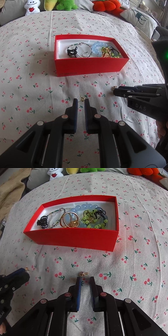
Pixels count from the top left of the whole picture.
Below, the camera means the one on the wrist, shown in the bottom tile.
The camera sees the red box seen at (72, 240) at a depth of 0.127 metres.
The spot at pixel (56, 238) lies at a distance from the red box seen at (72, 240) of about 0.029 metres.
The picture puts the spot at pixel (39, 234) at a depth of 0.128 metres.
Relative to the camera, the spot at pixel (57, 315) sits at a depth of 0.045 metres.
